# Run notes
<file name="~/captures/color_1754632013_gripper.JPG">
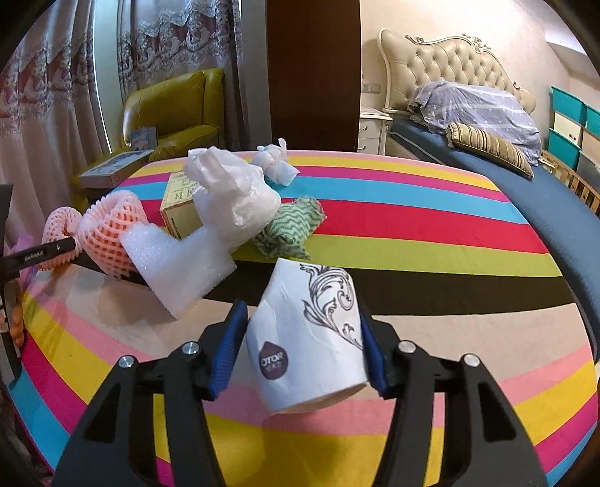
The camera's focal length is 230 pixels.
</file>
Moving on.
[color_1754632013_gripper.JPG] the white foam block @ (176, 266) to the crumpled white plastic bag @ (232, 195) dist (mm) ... 59
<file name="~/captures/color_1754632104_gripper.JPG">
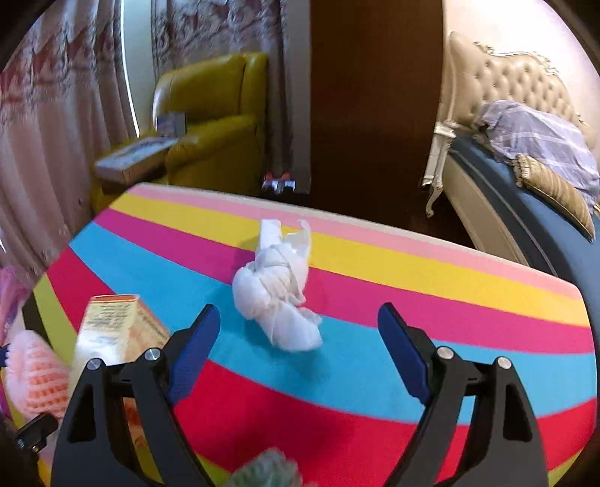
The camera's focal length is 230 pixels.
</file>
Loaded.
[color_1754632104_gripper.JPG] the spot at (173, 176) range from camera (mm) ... 775
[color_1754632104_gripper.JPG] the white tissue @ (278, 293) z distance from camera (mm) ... 133
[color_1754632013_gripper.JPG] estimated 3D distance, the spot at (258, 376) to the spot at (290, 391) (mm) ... 16
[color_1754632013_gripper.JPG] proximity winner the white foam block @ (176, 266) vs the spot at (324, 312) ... spot at (324, 312)
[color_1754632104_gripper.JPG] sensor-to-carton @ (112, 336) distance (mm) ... 93
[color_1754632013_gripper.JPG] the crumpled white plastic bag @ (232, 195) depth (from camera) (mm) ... 137
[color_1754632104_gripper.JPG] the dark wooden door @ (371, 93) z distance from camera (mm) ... 358
